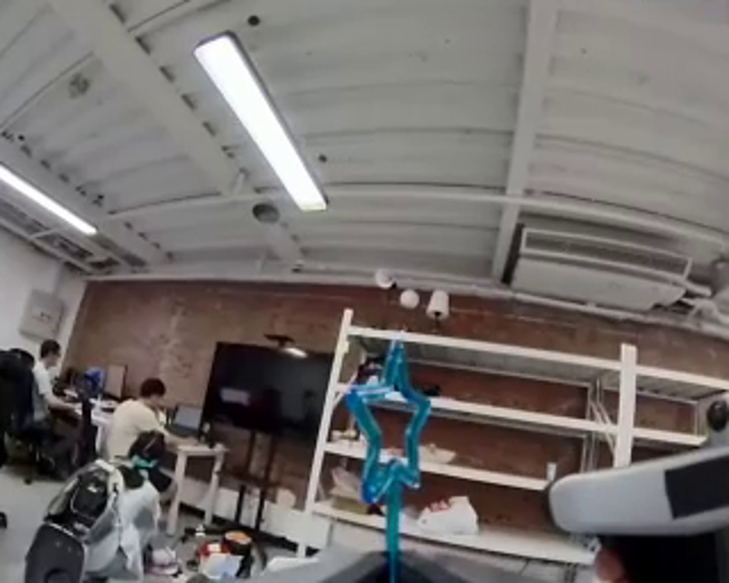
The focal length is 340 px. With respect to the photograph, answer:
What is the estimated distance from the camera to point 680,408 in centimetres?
213.2

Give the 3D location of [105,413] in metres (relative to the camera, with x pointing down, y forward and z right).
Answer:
(1.058, 2.857, -2.623)

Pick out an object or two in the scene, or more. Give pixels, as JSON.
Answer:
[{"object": "star stick", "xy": [392, 531]}]

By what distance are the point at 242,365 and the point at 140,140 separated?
78.37 inches

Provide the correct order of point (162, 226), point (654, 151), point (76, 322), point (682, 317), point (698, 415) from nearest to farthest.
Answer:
point (654, 151) < point (698, 415) < point (682, 317) < point (162, 226) < point (76, 322)

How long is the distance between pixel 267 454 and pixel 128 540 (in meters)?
1.508

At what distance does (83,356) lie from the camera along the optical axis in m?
4.002

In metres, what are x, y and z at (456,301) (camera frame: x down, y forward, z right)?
(0.073, 3.075, 0.829)

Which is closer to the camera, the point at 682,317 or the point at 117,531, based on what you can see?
the point at 117,531

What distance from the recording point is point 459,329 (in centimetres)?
295.8

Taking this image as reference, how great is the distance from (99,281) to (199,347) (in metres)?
2.507

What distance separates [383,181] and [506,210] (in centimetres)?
87.7

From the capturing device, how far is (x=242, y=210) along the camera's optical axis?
10.456ft

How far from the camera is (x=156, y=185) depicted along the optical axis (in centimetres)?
300.8

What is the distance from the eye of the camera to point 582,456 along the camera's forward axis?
218.6 centimetres

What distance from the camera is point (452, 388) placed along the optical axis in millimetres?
2696

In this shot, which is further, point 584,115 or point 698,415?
point 698,415

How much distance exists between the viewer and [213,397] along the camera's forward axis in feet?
8.928
